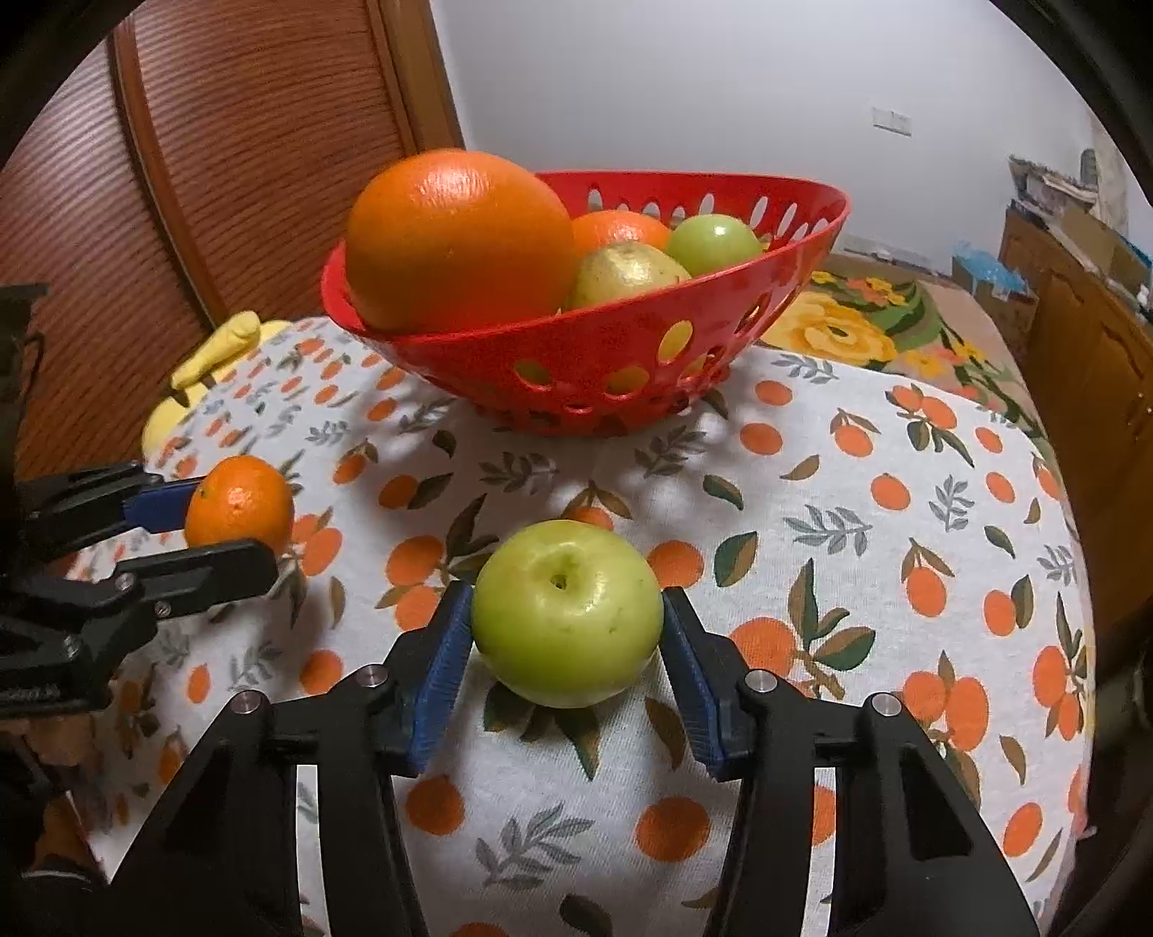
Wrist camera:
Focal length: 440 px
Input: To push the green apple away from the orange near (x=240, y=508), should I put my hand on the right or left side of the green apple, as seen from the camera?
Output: Left.
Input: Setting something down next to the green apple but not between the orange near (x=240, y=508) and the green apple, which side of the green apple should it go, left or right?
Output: Right.
